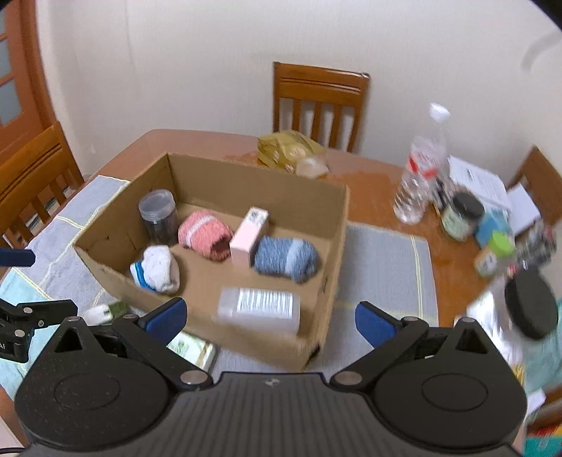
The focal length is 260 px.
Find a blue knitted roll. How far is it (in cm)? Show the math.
Position in the image: (289, 257)
Opposite edges: (256, 250), (317, 265)
Size in pixels = √((317 - 256)² + (265 - 250)²) = 63 px
Physical size ≈ 8.0 cm
Depth = focal length · physical size / size in pixels = 260 · 8.0 / 63 = 33.0 cm
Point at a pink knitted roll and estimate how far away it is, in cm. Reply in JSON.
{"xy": [202, 232], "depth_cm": 34.5}
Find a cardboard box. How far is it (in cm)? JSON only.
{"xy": [305, 208], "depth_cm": 35.8}
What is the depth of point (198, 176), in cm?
37.9
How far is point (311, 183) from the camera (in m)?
0.33
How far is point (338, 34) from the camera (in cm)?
72.6
